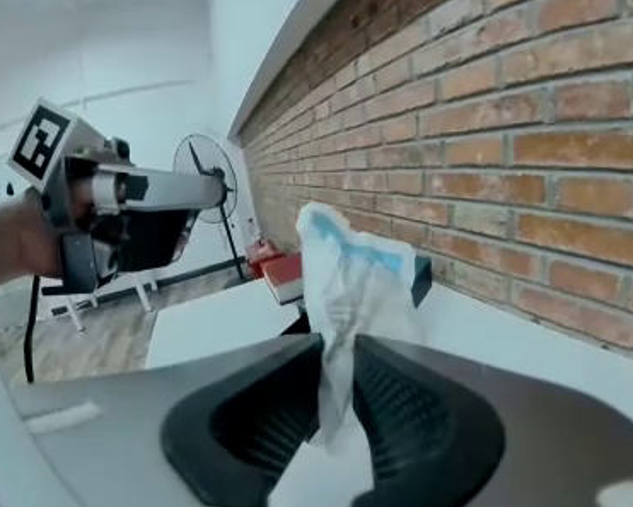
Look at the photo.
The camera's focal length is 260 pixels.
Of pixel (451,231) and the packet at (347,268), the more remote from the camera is pixel (451,231).
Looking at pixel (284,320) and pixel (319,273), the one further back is pixel (284,320).
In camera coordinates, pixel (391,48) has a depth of 415 millimeters.
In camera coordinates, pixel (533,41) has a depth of 193 millimeters.
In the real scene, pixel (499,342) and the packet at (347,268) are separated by 366 millimeters, point to point.
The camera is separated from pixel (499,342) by 336 millimeters.
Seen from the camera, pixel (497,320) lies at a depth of 376 millimeters.
